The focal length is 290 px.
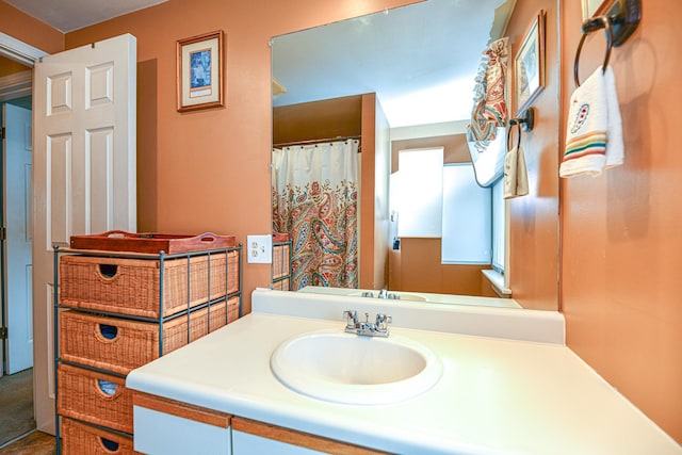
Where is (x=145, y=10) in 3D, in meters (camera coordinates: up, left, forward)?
(1.08, 0.97, 1.45)

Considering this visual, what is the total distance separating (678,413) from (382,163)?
0.95m

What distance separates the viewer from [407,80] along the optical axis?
1115mm

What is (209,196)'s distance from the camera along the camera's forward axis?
135 cm

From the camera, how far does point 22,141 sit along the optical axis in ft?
7.68

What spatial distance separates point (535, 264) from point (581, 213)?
25cm

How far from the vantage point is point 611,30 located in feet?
1.91

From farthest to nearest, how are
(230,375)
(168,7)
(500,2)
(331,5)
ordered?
(168,7) → (331,5) → (500,2) → (230,375)

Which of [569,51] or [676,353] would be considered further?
[569,51]

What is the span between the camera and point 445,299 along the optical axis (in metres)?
1.06

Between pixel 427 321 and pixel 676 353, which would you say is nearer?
pixel 676 353

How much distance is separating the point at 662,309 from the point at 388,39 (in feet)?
3.65

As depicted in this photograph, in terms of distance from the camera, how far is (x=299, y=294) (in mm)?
1180

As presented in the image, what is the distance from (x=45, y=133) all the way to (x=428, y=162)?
1925mm

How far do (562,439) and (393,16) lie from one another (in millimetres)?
1299

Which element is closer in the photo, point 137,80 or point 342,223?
point 342,223

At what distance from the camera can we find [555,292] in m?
0.90

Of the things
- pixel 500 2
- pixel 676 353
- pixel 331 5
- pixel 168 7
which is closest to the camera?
pixel 676 353

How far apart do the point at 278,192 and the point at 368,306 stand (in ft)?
2.00

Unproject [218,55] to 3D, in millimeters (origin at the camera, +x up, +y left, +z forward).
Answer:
(758, 539, 1287)

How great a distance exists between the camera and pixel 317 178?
1.28 metres

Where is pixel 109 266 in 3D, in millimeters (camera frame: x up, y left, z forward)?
(-136, 797, 1002)

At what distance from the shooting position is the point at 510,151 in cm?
99
